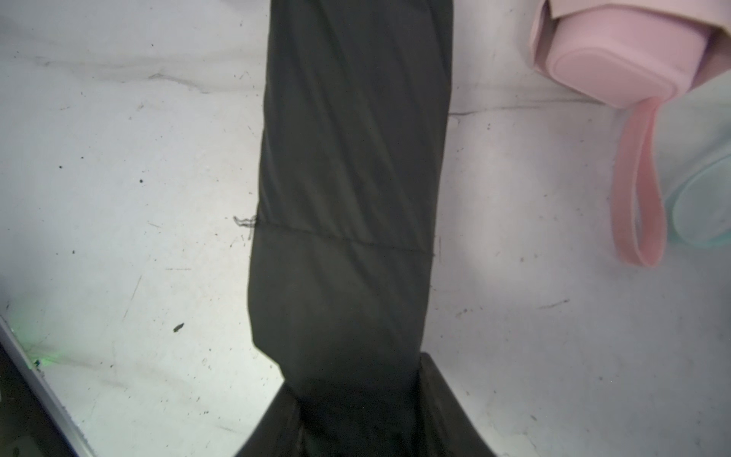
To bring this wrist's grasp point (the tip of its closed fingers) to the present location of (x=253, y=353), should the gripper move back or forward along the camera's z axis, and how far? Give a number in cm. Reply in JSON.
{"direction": "forward", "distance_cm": 4.2}

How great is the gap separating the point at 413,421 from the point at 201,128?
6.81 inches

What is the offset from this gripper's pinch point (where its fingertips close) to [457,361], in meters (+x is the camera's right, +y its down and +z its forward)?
(0.045, 0.009, 0.026)

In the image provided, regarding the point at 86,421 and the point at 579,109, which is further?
the point at 86,421

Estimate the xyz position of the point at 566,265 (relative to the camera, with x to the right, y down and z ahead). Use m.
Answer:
(0.094, 0.017, 0.117)

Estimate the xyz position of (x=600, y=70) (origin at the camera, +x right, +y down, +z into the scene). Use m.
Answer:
(0.096, -0.058, 0.102)

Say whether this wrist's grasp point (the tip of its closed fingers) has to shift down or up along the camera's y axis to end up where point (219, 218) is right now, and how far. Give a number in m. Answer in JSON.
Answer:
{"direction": "up", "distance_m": 0.054}

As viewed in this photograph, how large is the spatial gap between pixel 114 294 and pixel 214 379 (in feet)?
0.265

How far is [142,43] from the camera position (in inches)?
6.55

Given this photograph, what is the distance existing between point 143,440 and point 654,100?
0.293 m

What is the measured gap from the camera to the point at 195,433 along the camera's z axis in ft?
0.458

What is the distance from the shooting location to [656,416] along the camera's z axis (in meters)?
0.107

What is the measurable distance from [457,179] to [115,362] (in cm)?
21.7

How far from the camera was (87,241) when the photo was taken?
6.33 inches

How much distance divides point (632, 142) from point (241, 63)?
0.202 m

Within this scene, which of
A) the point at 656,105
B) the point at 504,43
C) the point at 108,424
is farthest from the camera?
the point at 108,424

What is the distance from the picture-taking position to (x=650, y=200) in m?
0.109

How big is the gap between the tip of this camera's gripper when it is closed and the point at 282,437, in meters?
0.039

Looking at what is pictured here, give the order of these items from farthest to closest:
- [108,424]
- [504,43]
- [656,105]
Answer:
[108,424]
[504,43]
[656,105]

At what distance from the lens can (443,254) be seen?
0.126 metres

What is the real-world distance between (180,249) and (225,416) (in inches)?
3.53

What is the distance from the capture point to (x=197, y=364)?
0.142 metres

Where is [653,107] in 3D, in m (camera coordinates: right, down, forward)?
(0.120, -0.045, 0.105)

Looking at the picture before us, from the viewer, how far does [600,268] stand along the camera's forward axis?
0.375 ft

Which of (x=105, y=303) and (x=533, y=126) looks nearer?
(x=533, y=126)

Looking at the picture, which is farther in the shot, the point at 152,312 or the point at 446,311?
the point at 152,312

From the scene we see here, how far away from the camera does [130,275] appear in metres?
0.154
